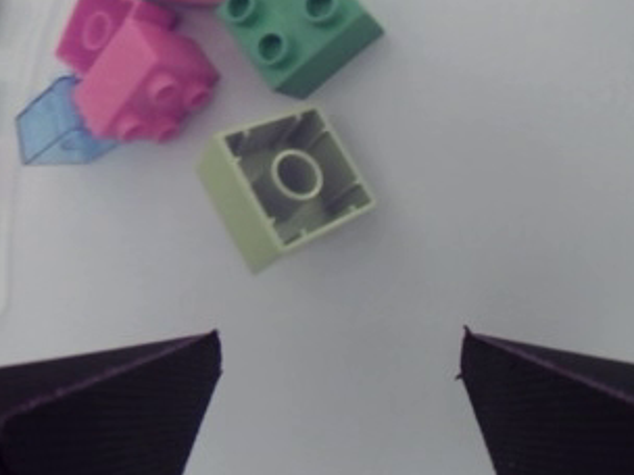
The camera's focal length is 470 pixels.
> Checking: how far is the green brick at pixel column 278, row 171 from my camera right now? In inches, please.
4.5
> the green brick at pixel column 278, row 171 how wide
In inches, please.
1.4
